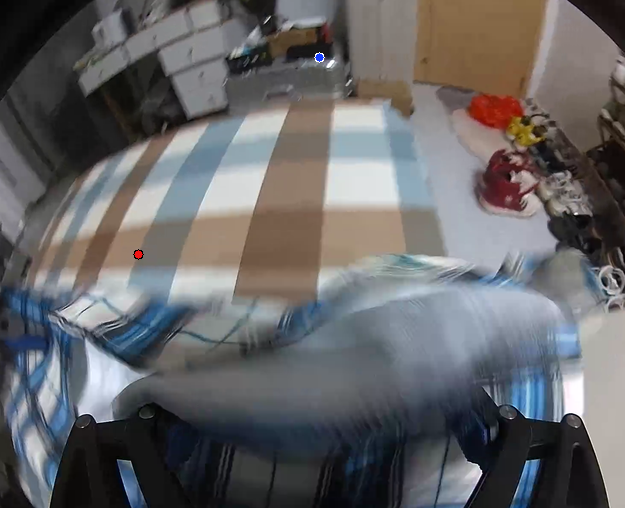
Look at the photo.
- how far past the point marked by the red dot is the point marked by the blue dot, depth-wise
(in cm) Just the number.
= 51.9
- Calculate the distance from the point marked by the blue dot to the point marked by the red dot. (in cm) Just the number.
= 91.6
